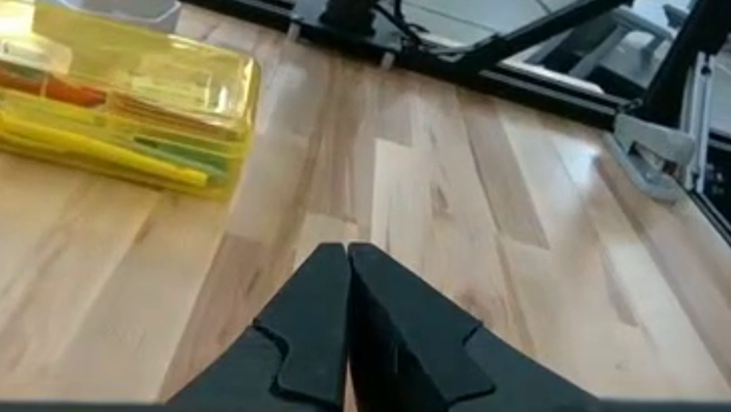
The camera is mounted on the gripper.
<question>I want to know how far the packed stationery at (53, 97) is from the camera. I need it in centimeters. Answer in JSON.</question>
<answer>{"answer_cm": 35.2}</answer>
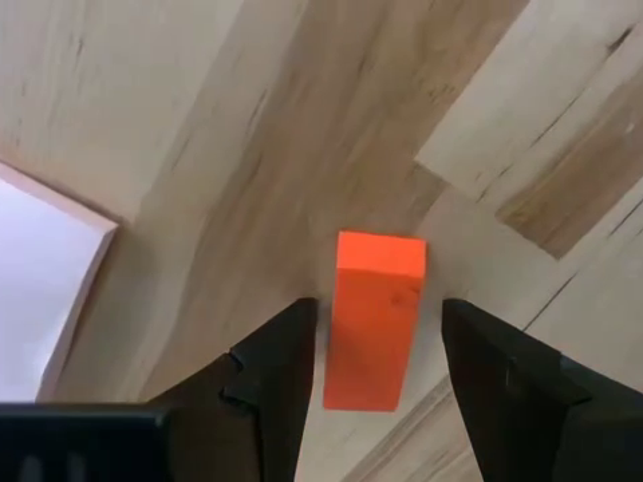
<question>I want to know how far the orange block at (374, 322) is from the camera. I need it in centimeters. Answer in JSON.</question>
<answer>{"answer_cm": 9.9}</answer>
